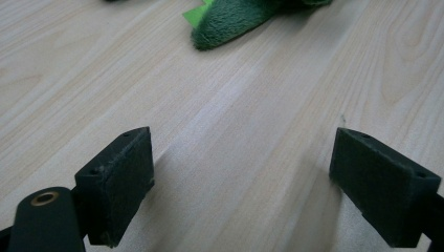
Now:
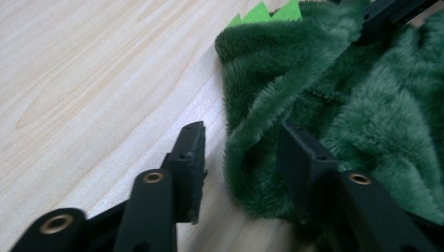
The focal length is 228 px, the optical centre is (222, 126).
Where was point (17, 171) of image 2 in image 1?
out of view
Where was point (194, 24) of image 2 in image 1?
out of view
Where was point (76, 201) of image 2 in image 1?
out of view
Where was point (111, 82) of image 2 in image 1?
out of view
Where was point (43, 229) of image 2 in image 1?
on the gripper
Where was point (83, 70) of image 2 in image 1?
out of view
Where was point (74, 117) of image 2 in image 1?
out of view
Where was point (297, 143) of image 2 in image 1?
on the gripper
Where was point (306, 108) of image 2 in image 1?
out of view
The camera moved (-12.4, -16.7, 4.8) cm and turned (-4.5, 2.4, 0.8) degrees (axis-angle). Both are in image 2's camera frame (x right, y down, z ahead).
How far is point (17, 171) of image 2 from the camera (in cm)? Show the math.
Match in image 1: out of view, so can't triangulate
Depth by eye ~ 11.7 cm
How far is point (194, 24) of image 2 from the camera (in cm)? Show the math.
Match in image 1: out of view, so can't triangulate
Depth by eye ~ 16.2 cm
